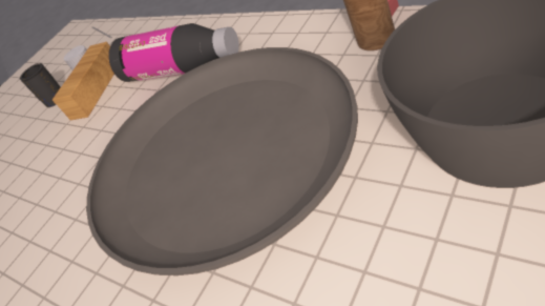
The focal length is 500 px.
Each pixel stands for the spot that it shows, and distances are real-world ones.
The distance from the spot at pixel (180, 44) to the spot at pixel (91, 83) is 13.6cm.
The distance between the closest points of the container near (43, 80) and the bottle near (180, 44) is 10.3cm.
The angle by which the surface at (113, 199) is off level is 25 deg.
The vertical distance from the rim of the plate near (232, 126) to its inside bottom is 1.8cm.
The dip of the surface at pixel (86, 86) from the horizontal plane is 90 deg.
